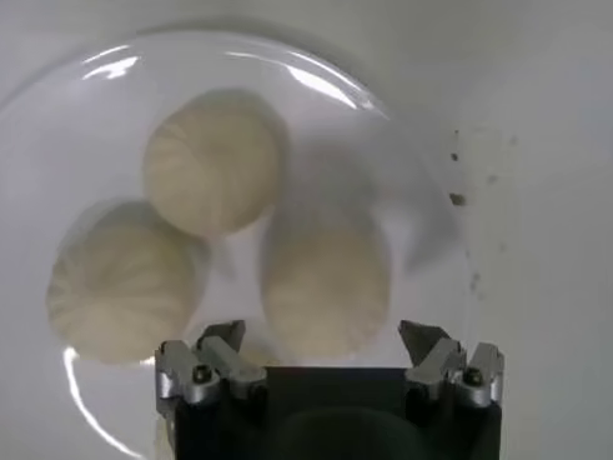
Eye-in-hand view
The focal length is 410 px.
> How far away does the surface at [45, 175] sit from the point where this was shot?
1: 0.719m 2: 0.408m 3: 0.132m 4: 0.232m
4
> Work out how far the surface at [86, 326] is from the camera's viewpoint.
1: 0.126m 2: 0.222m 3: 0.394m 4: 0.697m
2
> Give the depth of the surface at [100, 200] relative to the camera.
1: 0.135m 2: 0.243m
2
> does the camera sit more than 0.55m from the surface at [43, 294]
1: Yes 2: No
2
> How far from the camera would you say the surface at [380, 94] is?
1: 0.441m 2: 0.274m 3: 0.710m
2
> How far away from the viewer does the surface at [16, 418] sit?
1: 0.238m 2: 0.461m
1
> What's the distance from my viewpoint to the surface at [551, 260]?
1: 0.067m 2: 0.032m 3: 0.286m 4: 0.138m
3
